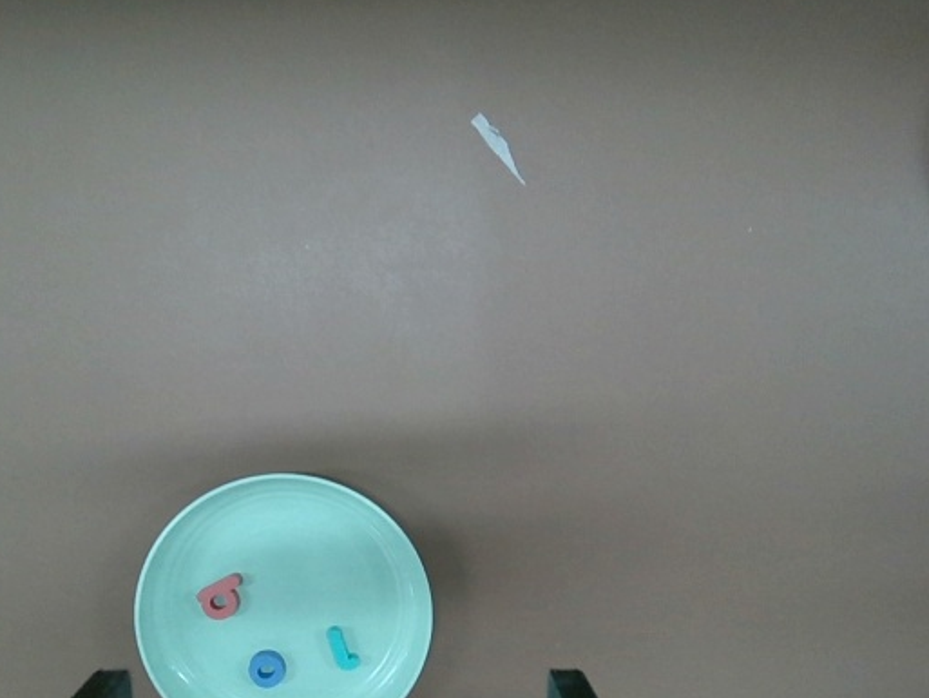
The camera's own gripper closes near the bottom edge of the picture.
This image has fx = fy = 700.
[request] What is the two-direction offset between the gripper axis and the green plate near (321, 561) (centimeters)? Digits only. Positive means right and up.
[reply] [-3.5, -6.4]
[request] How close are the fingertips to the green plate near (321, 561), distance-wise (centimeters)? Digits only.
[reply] 32.5
